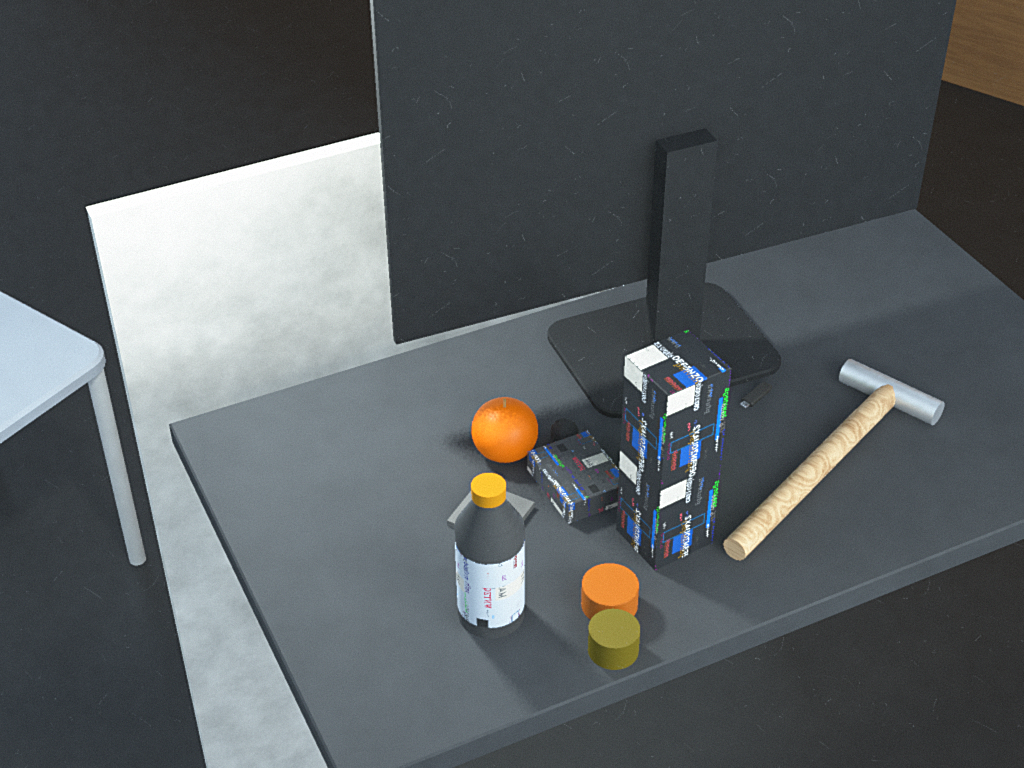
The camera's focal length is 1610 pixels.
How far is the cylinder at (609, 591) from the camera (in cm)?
146.6
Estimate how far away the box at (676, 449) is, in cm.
146.7
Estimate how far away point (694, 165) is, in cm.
157.7
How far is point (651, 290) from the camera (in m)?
1.679
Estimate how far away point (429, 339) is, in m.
2.005
